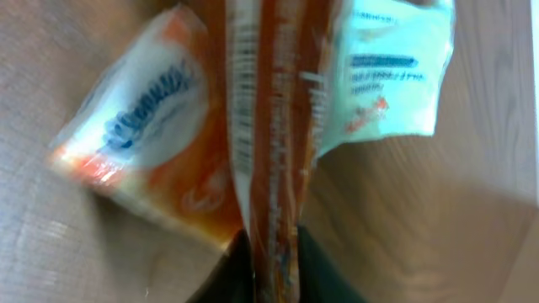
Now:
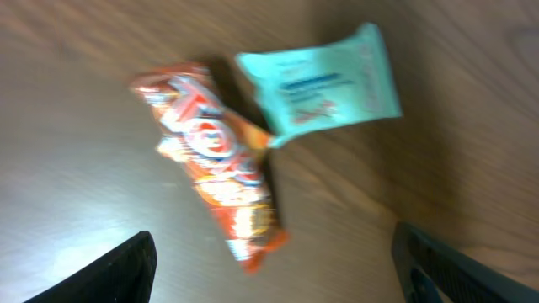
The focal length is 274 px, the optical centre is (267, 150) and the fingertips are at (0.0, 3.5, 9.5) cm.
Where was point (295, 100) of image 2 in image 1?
[354, 89]
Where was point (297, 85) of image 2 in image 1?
[364, 61]
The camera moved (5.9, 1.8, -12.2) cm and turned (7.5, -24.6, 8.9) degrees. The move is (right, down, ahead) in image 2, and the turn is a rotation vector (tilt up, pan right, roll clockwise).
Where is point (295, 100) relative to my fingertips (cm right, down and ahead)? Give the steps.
Same point in image 1: (354, 89)
Lens distortion: small
With the camera's turn undone = (354, 89) rotated by (-7.5, 24.6, -8.9) degrees = (498, 89)
Parallax in x = 498 - 295 = 203 px
Pixels from centre = 498 - 267 = 231 px
Depth = (focal length * move right - pixels from centre * move ahead) / parallax = (274 * 5.9 - 231 * (-12.2)) / 203 = (1616.6 - (-2818.2)) / 203 = 4434.8 / 203 = 21.8 cm
Right of the camera = (x - centre x) * depth / focal length = (295 - 267) * 21.8 / 274 = 2.2 cm
Down from the camera = (y - centre y) * depth / focal length = (100 - 150) * 21.8 / 274 = -4.0 cm
Offset = (right, down, depth) - fingertips = (2.2, -4.0, 21.8) - (0.0, 3.5, 9.5) = (2.2, -7.5, 12.3) cm
Would closing now pinch that exact spot? no
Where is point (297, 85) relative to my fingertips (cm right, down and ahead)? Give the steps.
Same point in image 1: (364, 61)
Lens distortion: small
With the camera's turn undone = (364, 61) rotated by (-7.5, 24.6, -8.9) degrees = (504, 53)
Parallax in x = 504 - 297 = 207 px
Pixels from centre = 504 - 267 = 237 px
Depth = (focal length * move right - pixels from centre * move ahead) / parallax = (274 * 5.9 - 237 * (-12.2)) / 207 = (1616.6 - (-2891.4)) / 207 = 4508 / 207 = 21.8 cm
Right of the camera = (x - centre x) * depth / focal length = (297 - 267) * 21.8 / 274 = 2.4 cm
Down from the camera = (y - centre y) * depth / focal length = (85 - 150) * 21.8 / 274 = -5.2 cm
Offset = (right, down, depth) - fingertips = (2.4, -5.2, 21.8) - (0.0, 3.5, 9.5) = (2.4, -8.7, 12.3) cm
Would closing now pinch that exact spot? no
